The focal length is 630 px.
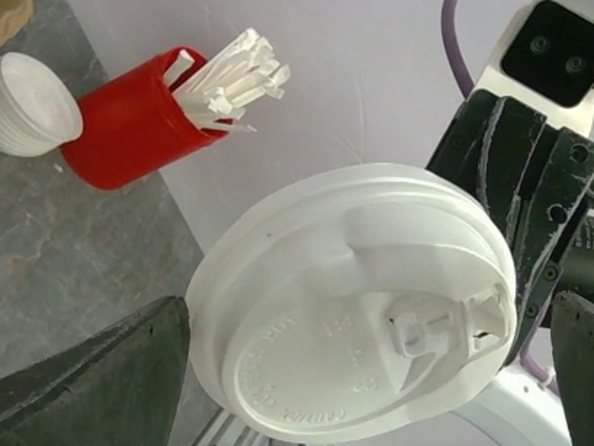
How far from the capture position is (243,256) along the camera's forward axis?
0.486 ft

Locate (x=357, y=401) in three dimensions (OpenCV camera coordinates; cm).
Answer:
(1.7, 4.8, 16.9)

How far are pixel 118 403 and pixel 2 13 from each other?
56.0cm

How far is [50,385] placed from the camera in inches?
3.72

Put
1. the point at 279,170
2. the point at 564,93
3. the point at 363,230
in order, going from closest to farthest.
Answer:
the point at 363,230 → the point at 564,93 → the point at 279,170

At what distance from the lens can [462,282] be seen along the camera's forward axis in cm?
14.8

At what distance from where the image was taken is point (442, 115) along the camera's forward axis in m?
0.721

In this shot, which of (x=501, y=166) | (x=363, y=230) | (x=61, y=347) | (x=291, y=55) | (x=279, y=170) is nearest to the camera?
(x=363, y=230)

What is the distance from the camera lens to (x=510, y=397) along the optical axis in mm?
406

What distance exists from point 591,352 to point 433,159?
0.542 feet

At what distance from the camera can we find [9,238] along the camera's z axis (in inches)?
23.74

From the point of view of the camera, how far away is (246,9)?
2.463 ft

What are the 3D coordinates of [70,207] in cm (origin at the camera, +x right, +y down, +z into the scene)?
(-22.9, -1.6, 67.7)

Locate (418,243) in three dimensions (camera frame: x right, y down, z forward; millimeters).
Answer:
(28, 5, 142)

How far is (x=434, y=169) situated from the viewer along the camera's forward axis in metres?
0.265

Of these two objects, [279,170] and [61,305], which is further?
[279,170]

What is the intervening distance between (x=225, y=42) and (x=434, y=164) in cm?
56.0

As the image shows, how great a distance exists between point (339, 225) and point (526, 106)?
0.494 ft

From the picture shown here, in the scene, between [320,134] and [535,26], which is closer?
[535,26]

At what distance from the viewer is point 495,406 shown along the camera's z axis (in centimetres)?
40.9

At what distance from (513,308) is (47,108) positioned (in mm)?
550

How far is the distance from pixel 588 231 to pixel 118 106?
48.6cm

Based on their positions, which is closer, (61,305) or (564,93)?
(564,93)
